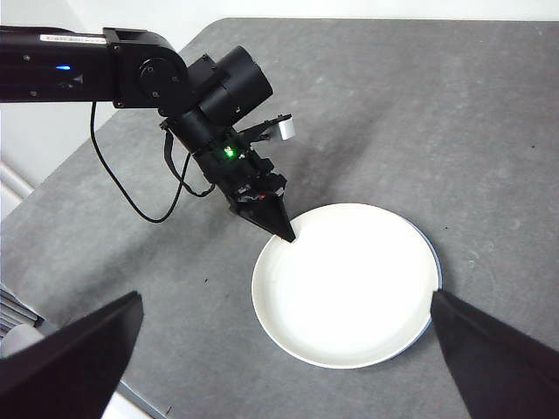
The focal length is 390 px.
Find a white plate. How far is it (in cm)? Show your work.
Location: (342, 292)
Edges: (322, 365), (367, 205)
Span in pixels = √((367 - 322)² + (365 - 205)²) = 166 px
Physical span ≈ 19.7 cm
Depth = focal length × physical span / span in pixels = 390 × 19.7 / 166 = 46.3 cm
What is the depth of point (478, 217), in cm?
46.7
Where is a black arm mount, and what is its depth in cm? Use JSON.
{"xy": [128, 67], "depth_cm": 34.3}
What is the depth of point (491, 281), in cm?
41.9
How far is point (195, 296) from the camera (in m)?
0.513
